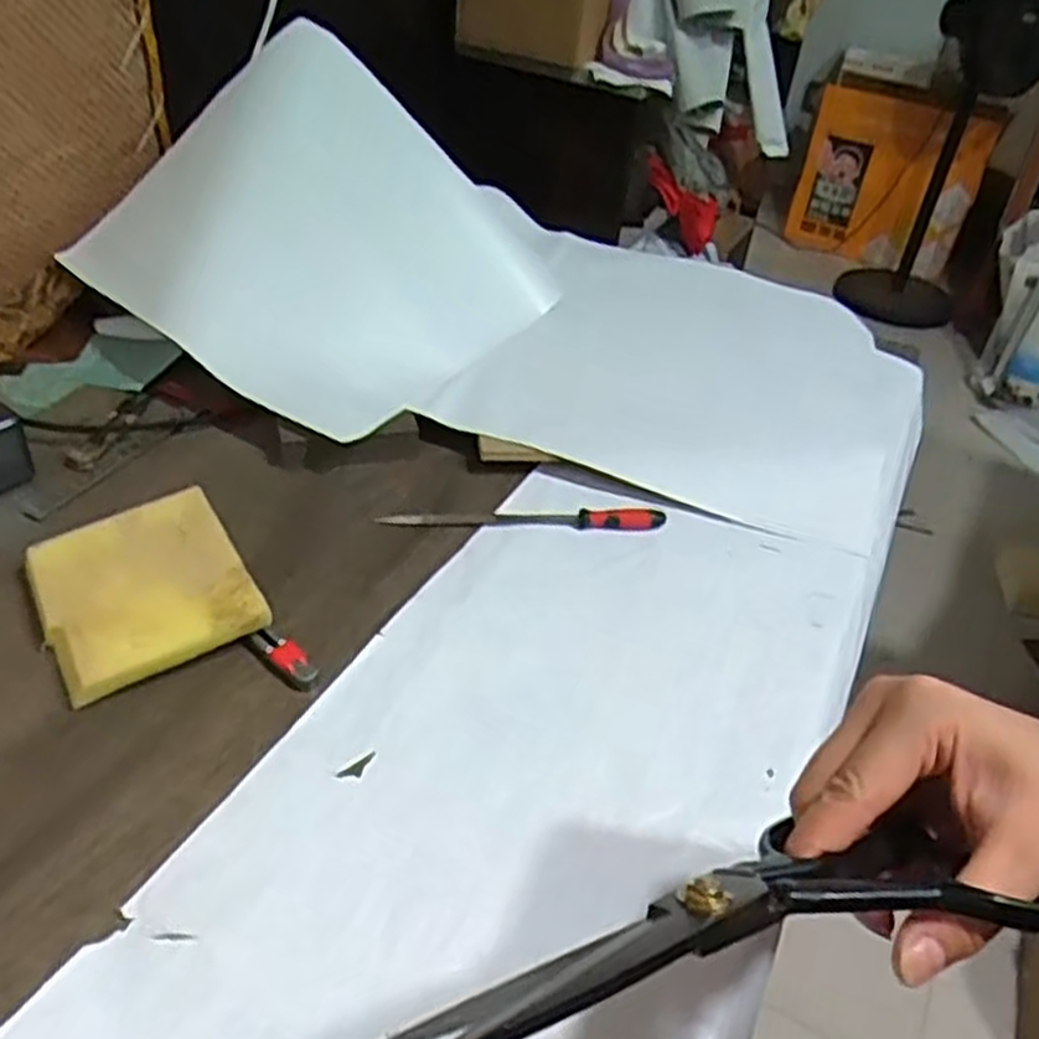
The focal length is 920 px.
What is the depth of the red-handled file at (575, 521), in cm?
62.8
